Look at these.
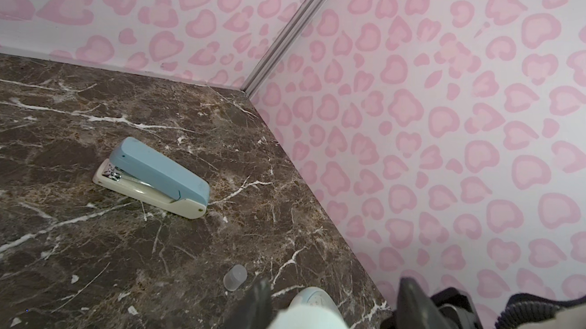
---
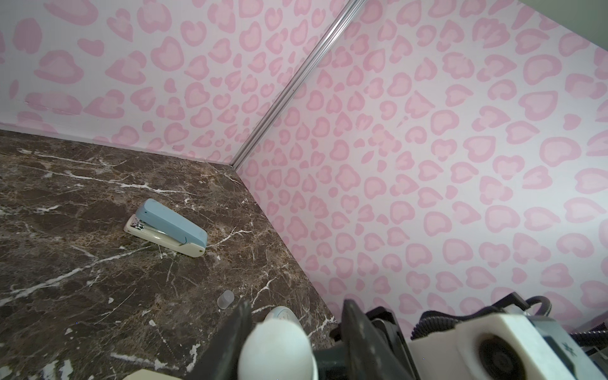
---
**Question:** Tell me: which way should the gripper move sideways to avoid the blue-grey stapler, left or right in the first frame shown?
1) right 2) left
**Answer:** 1

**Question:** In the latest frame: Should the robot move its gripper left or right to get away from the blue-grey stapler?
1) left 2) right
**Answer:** 2

